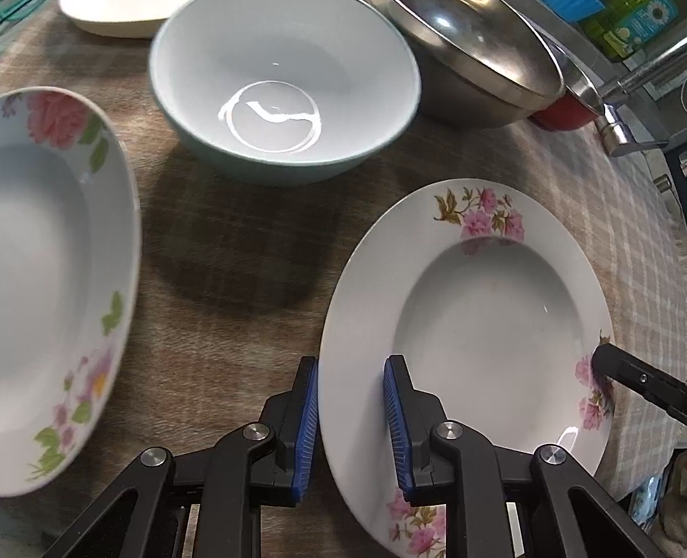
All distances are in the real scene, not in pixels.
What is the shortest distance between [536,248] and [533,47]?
157 millimetres

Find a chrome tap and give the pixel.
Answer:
(678, 50)

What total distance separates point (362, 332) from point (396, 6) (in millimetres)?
148

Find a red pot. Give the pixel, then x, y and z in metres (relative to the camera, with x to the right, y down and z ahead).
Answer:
(565, 116), at (0.187, -0.138, 0.221)

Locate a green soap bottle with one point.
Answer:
[637, 7]

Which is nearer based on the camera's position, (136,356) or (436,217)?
(136,356)

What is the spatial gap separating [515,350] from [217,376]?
0.489 feet

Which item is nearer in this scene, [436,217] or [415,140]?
[436,217]

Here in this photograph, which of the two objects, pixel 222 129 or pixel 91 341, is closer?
pixel 91 341

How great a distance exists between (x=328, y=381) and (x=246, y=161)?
0.252 feet

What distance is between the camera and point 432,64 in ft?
0.448

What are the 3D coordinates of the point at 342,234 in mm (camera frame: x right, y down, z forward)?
(-1, -21, 162)

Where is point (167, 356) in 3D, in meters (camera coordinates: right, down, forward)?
(-0.072, 0.032, 0.124)

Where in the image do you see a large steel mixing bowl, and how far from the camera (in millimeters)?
(464,35), 194 millimeters

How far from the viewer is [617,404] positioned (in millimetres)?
211

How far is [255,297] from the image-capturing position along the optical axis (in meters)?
0.142

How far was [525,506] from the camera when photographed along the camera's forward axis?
0.060 m

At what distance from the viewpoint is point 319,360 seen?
0.114m

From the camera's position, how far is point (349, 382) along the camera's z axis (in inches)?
4.60

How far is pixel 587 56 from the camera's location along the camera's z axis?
0.350 meters

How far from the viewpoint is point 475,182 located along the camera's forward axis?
161 millimetres
